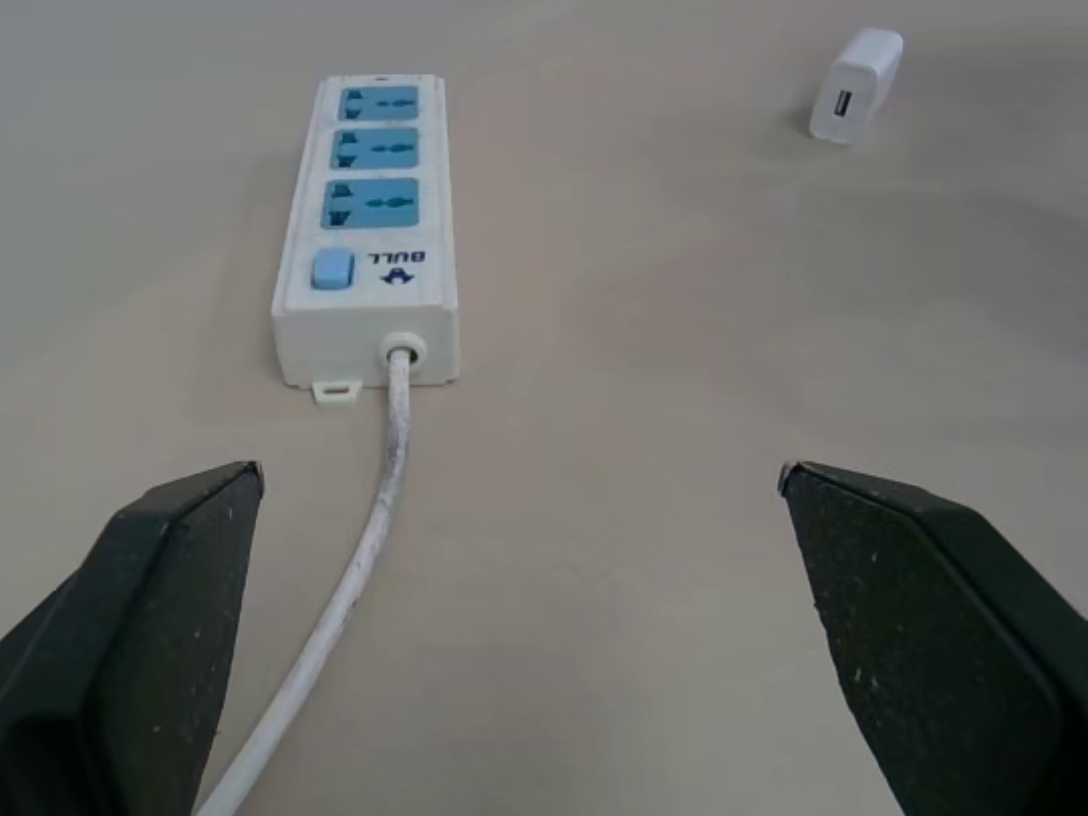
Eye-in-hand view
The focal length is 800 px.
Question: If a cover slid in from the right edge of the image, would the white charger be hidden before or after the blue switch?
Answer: Before

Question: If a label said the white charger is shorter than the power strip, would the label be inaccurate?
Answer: No

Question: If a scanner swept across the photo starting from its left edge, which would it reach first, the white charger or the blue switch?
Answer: The blue switch

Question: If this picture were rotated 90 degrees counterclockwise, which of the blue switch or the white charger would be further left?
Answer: The white charger

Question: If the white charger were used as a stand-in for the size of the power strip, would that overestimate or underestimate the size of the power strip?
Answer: Underestimate

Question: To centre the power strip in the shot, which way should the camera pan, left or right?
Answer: Left

